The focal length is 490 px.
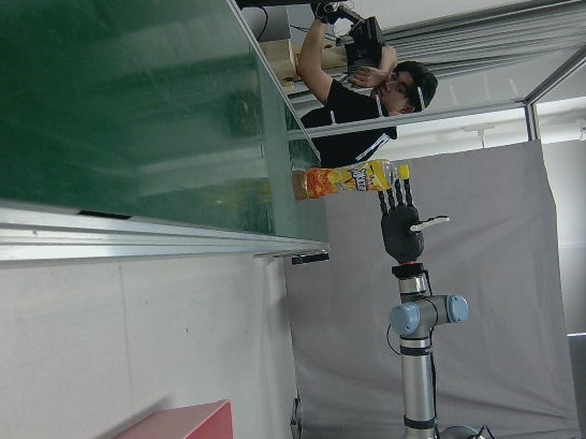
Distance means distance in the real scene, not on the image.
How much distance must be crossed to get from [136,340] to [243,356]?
1.685 ft

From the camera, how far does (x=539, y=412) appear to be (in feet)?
5.351

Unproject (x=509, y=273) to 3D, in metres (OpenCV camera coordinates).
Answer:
(0.731, 0.181, 1.670)

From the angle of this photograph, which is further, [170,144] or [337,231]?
[337,231]

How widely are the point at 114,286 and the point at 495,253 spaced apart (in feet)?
4.579

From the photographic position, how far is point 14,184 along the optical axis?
0.562ft

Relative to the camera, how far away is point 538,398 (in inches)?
64.34

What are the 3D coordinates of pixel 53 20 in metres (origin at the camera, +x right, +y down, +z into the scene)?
(-0.097, -0.080, 0.200)

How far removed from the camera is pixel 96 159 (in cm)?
22.3

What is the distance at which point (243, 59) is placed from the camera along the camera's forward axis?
0.562 meters

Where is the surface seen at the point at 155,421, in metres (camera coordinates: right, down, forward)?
(-0.177, 0.259, 0.636)

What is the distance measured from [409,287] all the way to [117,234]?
1218 mm

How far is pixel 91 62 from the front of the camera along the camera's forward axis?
0.227 metres

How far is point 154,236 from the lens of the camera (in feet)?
0.908

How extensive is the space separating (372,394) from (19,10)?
173.1 centimetres

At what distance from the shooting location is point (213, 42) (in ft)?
1.457

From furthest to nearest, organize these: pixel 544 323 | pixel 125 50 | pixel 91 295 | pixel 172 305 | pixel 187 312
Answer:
1. pixel 544 323
2. pixel 187 312
3. pixel 172 305
4. pixel 91 295
5. pixel 125 50

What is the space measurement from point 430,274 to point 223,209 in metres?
1.421

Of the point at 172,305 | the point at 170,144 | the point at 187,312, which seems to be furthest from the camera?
the point at 187,312

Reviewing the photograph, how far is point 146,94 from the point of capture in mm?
285

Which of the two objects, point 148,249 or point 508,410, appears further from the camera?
point 508,410

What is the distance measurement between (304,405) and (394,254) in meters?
0.713

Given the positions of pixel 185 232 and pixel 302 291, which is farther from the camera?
pixel 302 291
